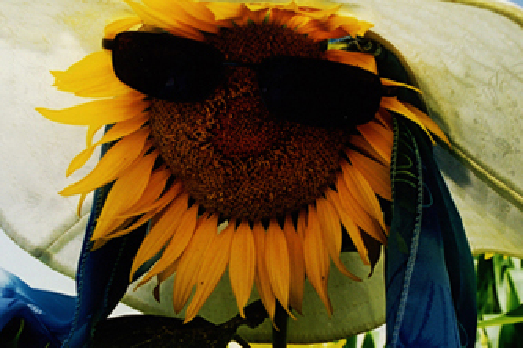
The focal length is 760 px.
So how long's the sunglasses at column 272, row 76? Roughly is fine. The physical length of the sunglasses at column 272, row 76 comes to roughly 14 centimeters.
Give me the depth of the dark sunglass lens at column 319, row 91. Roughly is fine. The estimated depth of the dark sunglass lens at column 319, row 91 from the camera is 36 centimeters.
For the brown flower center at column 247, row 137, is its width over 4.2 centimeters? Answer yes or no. yes
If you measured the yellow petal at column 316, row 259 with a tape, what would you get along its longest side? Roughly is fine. Judging from the image, the yellow petal at column 316, row 259 is about 6 centimeters long.
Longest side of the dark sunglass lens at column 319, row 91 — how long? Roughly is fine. Measured end to end, the dark sunglass lens at column 319, row 91 is approximately 6 centimeters.
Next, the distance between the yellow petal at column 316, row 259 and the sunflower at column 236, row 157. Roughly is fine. The distance from the yellow petal at column 316, row 259 to the sunflower at column 236, row 157 is 7 centimeters.
